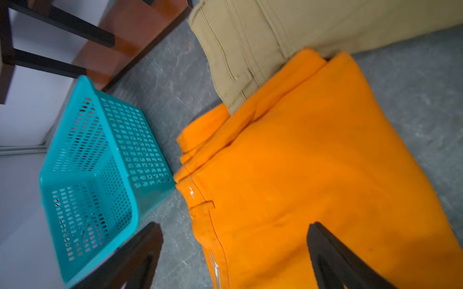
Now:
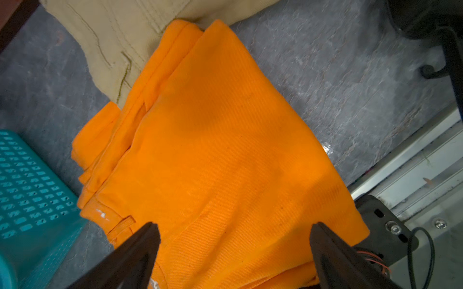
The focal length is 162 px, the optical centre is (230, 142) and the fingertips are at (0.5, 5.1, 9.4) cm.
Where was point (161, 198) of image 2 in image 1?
[242, 195]
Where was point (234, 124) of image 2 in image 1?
[337, 150]
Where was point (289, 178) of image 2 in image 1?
[385, 221]
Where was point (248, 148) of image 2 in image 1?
[342, 176]
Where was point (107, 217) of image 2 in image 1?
[194, 195]
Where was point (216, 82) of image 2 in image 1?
[328, 108]
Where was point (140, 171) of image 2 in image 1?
[231, 167]
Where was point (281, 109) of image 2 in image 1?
[395, 148]
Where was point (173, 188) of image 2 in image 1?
[256, 191]
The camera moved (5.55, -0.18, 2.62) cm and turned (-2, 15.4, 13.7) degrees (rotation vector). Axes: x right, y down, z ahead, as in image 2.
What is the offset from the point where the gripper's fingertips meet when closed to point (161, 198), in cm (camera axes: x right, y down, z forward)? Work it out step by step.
In image 1: (242, 195)
Lens distortion: small
Corrected for the turn = (242, 195) rotated by (2, -15.4, -13.7) degrees = (210, 190)
Parallax in x = 210 − 161 = 49 px
Pixels from centre = 210 − 230 = -20 px
Depth = (focal length × move right − pixels from centre × move ahead) / parallax = (162 × 5.55 − (-20) × 2.62) / 49 = (899.1 − (-52.4)) / 49 = 951.5 / 49 = 19.4 cm
Right of the camera ≈ -8.3 cm
Down from the camera ≈ 6.3 cm
Offset = (right, down, depth) − fingertips = (-8.3, 6.3, 19.4) − (0.5, 5.1, 9.4) = (-8.8, 1.2, 10.0) cm
Between the fingers? no
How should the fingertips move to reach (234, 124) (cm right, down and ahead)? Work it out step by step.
In image 1: (337, 150)
Lens distortion: small
Corrected for the turn = (337, 150) rotated by (2, -15.4, -13.7) degrees = (282, 126)
Parallax in x = 282 − 234 = 48 px
Pixels from centre = 282 − 230 = 52 px
Depth = (focal length × move right − pixels from centre × move ahead) / parallax = (162 × 5.55 − 52 × 2.62) / 48 = (899.1 − 136.24) / 48 = 762.86 / 48 = 15.9 cm
Right of the camera = (x − centre x) × depth / focal length = (234 − 230) × 15.9 / 162 = 0.4 cm
Down from the camera = (y − centre y) × depth / focal length = (124 − 142) × 15.9 / 162 = -1.8 cm
Offset = (right, down, depth) − fingertips = (0.4, -1.8, 15.9) − (0.5, 5.1, 9.4) = (-0.1, -6.9, 6.5) cm
Between the fingers? no
